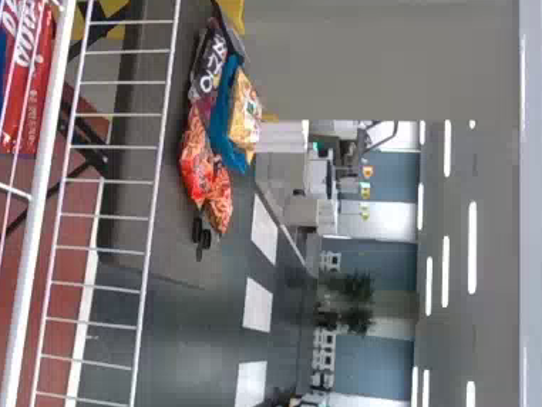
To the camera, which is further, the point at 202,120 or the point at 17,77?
the point at 202,120

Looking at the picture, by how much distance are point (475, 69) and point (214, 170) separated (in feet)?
3.050

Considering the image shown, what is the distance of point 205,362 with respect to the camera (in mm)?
4447

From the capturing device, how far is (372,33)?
1703 millimetres

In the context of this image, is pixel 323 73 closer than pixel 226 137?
No

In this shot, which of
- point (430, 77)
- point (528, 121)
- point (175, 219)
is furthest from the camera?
point (430, 77)

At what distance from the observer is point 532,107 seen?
370mm

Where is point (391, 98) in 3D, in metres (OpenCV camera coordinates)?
(0.424, -0.374, 2.064)

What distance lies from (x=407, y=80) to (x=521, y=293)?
169.0cm

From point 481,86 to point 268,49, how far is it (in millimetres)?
712

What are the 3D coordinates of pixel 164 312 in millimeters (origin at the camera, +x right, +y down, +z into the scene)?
(-685, 698, 3532)

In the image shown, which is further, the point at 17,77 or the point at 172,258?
the point at 172,258

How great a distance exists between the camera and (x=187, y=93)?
1.326 m

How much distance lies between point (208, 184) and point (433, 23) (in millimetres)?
796

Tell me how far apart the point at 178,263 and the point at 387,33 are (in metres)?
0.923

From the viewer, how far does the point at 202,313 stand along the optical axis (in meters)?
4.317

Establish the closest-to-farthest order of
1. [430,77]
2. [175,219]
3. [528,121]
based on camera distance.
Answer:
[528,121] → [175,219] → [430,77]

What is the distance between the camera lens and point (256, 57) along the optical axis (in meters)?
1.877

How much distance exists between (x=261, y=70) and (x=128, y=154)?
99.1 centimetres

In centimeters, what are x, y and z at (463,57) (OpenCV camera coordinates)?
(57.8, -44.5, 178.3)

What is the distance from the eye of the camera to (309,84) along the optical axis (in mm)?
2027

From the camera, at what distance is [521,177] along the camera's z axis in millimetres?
357

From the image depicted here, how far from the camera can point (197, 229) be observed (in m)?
1.480
